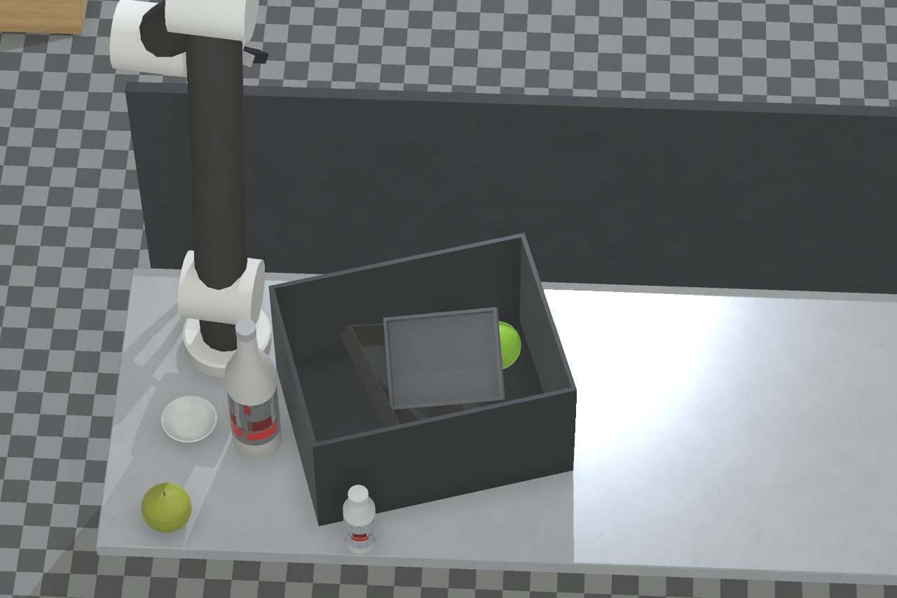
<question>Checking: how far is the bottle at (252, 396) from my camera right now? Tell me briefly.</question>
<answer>I'd say 459 cm.</answer>
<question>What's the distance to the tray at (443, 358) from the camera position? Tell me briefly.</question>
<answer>459 cm, roughly.</answer>
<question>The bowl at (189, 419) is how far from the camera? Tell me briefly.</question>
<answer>It's 477 cm away.</answer>
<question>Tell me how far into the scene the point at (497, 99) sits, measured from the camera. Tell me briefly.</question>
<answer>It's about 484 cm away.</answer>
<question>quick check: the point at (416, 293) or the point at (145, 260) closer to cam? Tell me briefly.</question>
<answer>Pretty sure it's the point at (416, 293).</answer>
